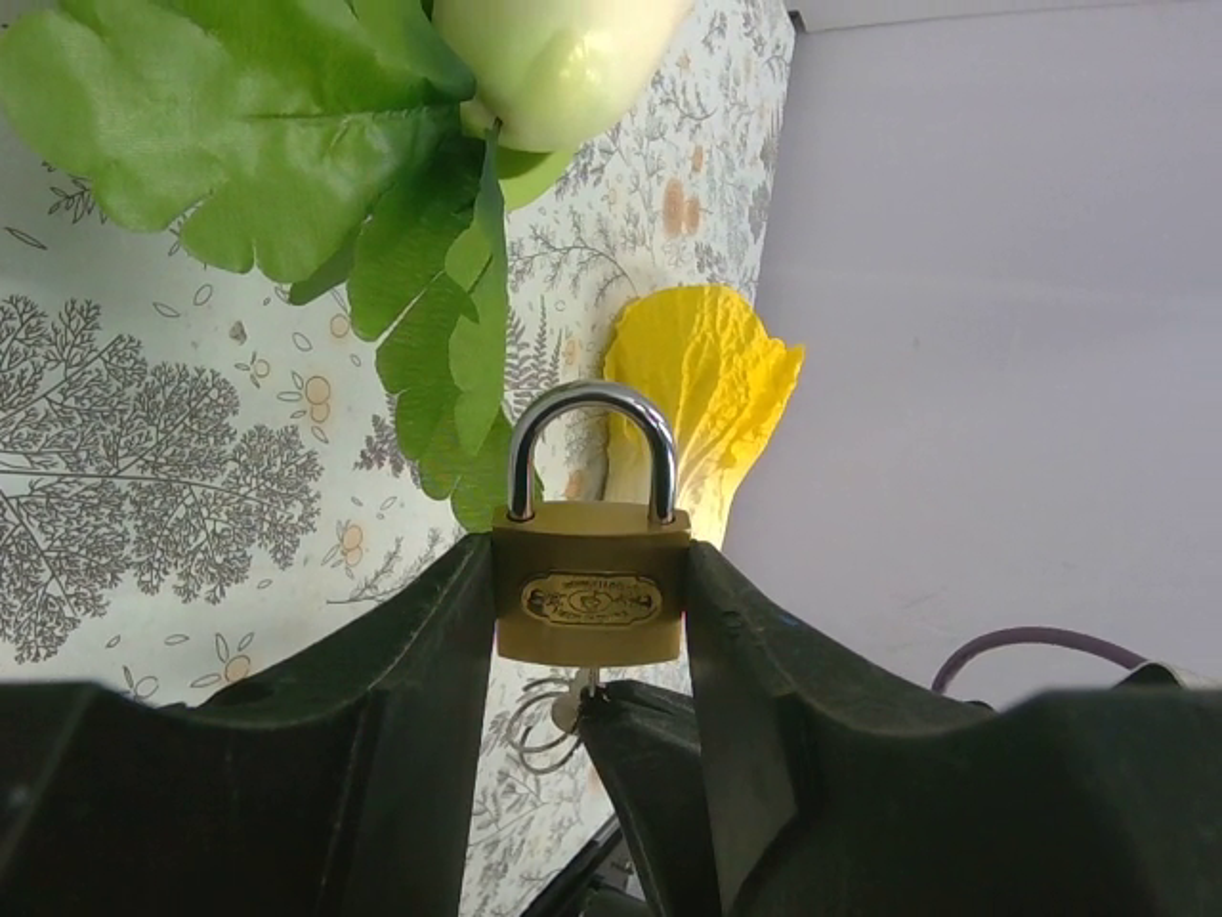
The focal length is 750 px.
> How far is the small brass padlock from me, looking through this camera in centimetres? Spell it out.
fourteen centimetres
> What does the small brass padlock measure across in centimetres? Spell it out.
four centimetres
